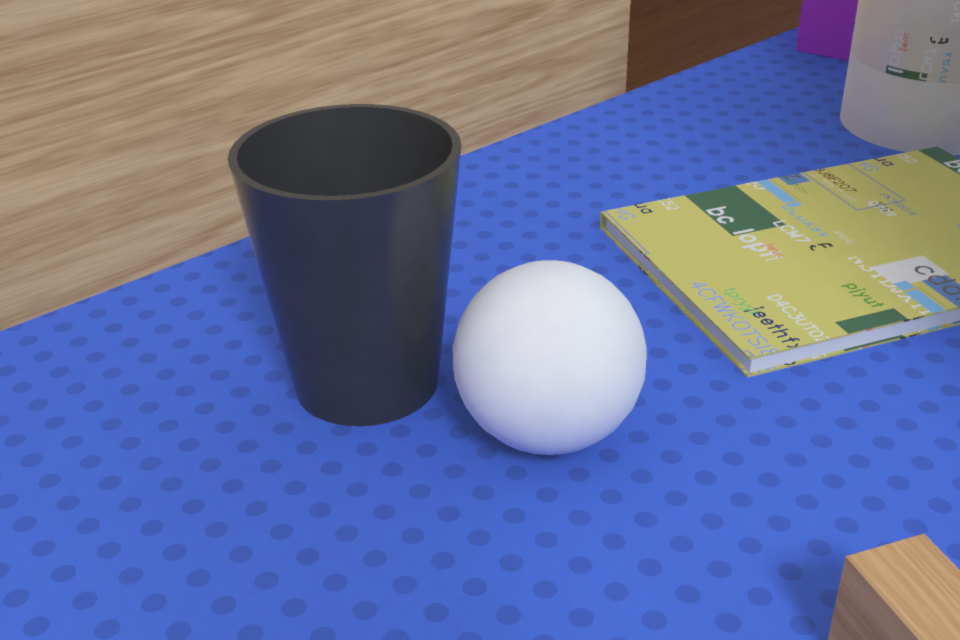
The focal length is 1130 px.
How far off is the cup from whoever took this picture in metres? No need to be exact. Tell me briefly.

The cup sits about 0.36 m away.

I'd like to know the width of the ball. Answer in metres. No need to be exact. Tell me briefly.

0.06 m wide.

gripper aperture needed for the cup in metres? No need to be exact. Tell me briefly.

Just about 0.07 m.

